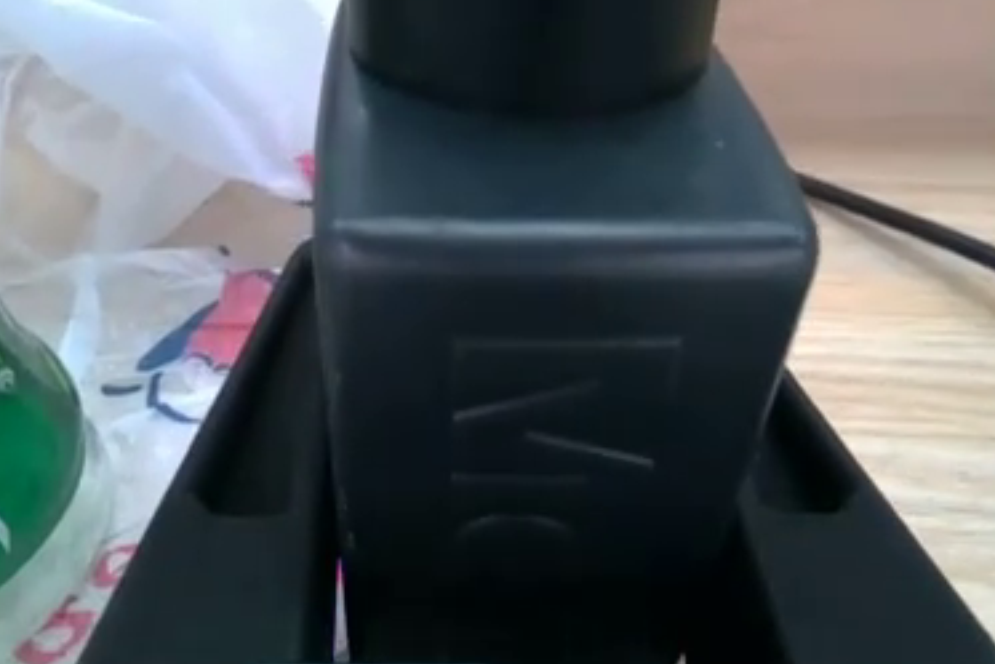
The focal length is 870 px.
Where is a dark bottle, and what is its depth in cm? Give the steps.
Position in the image: (566, 236)
Edges: (316, 218), (809, 218)
Size in the image = 809 − 316 = 493 px
True size ≈ 3.6 cm
Distance from the camera = focal length × true size / size in the image = 870 × 3.6 / 493 = 6.4 cm
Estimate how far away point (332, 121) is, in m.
0.072
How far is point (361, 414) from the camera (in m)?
0.069
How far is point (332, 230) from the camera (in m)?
0.061
